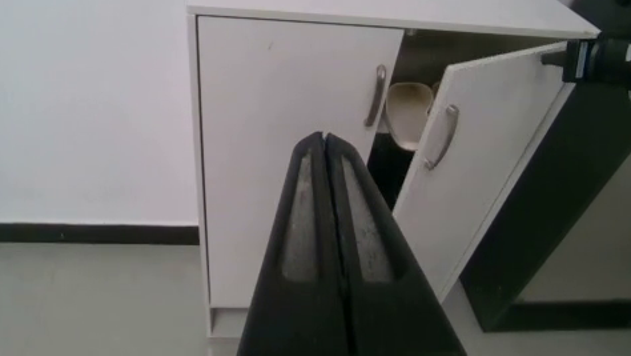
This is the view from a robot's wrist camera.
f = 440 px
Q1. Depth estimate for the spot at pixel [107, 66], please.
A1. About 25.4 inches

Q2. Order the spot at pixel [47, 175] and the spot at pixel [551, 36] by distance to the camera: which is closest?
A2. The spot at pixel [551, 36]

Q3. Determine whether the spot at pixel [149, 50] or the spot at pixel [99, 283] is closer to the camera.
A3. The spot at pixel [149, 50]

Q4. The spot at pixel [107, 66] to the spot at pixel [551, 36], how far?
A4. About 23.5 inches

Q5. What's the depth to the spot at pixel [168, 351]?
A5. About 30.8 inches

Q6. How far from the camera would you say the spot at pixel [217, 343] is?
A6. About 31.8 inches

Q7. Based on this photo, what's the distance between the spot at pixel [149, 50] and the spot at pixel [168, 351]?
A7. About 20.8 inches

